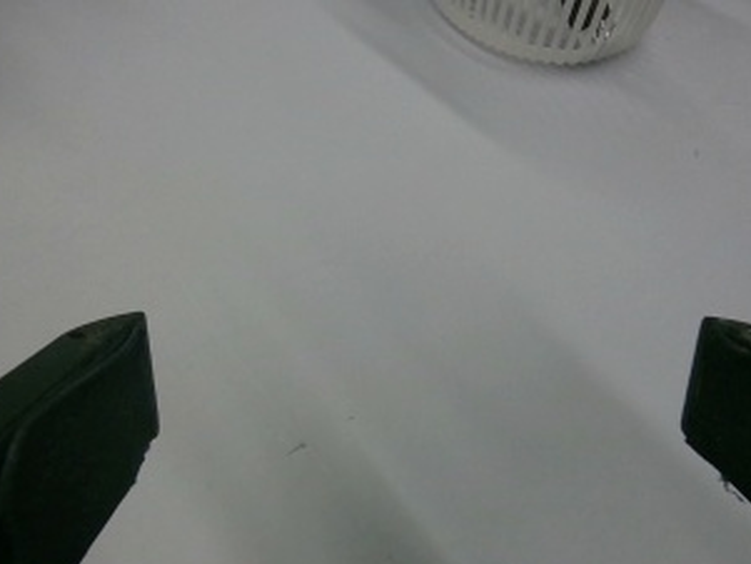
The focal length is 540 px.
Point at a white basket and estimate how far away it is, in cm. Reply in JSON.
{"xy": [557, 31], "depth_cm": 25.0}
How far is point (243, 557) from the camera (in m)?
0.153
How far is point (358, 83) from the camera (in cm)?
26.4
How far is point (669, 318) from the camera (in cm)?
19.5
